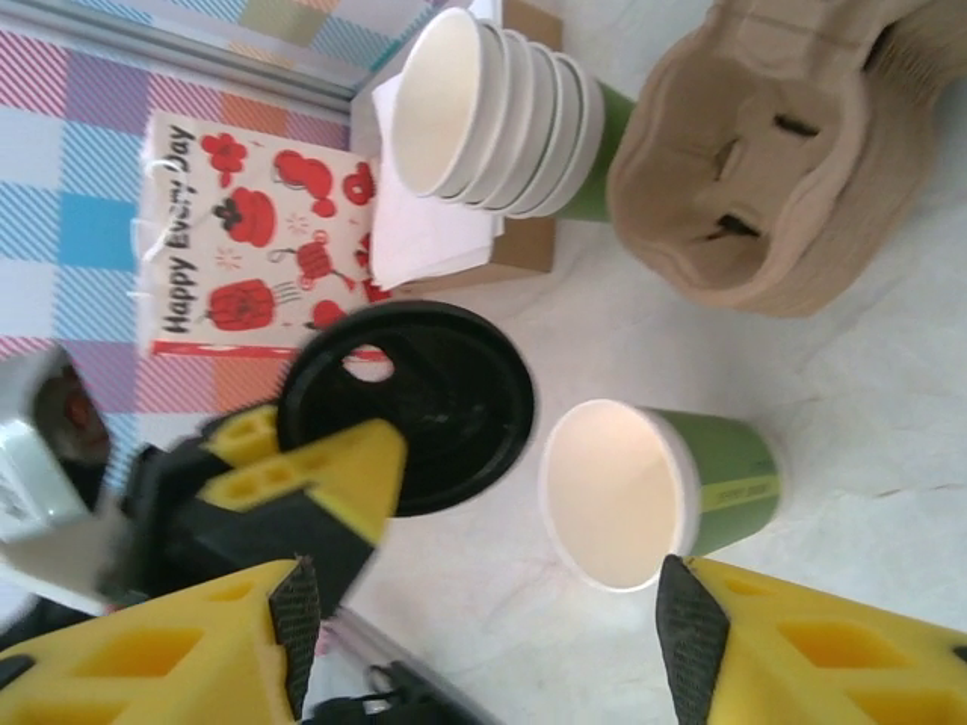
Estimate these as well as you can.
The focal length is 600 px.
To reach the cup, which way would the black lid need to slide across the image, right or left? right
Quick check: if the gripper pushes 9 centimeters straight ahead, do the fingertips stop short of the black lid? (Y/N) Y
Suppose the gripper doesn't move. Would the brown box at [522, 252] need to move left to come in line with it? (Y/N) Y
hey, quick one: if someone slid the cup over to the black lid, would it be getting closer to the camera or farther from it? closer
The brown box at [522, 252] is fixed in place. Closer to the camera or farther from it: which way does the black lid have to go to reach it? farther
The brown box at [522, 252] doesn't move. Which direction in the frame, up or down, does the black lid have to travel to reach it? up
Given the brown box at [522, 252], is the cup down or up from it in the picture? down
